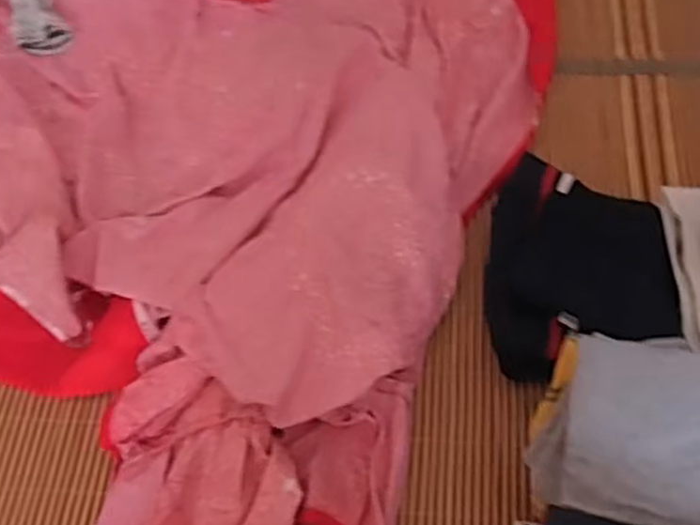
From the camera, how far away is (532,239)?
2.658ft

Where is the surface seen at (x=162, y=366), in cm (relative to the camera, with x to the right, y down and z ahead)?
(-18.6, 10.3, 75.9)

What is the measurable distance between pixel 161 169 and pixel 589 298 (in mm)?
543

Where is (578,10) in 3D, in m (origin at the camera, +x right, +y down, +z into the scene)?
(0.326, -0.359, 1.041)

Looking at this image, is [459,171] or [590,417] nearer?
[590,417]

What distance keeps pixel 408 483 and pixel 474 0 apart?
672 mm

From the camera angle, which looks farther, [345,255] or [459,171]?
[459,171]

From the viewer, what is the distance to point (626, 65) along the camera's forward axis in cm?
99.7

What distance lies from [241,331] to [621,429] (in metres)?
0.355

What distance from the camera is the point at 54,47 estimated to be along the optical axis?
3.373 feet

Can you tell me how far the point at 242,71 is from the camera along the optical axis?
99.6 centimetres

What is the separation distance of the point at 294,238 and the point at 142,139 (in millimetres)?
302

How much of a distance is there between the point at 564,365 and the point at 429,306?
0.504ft

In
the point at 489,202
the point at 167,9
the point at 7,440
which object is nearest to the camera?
the point at 7,440

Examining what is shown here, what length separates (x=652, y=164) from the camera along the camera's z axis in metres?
0.918

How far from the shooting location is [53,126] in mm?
971

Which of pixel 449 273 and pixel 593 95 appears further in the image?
pixel 593 95

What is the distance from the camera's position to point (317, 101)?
940 millimetres

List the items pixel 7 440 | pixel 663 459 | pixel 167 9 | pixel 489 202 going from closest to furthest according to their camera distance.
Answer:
pixel 663 459
pixel 7 440
pixel 489 202
pixel 167 9

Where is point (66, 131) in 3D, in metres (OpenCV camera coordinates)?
(-0.362, -0.169, 0.971)

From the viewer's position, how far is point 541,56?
997mm

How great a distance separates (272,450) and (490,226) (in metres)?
0.374

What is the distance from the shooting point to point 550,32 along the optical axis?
102.3 cm
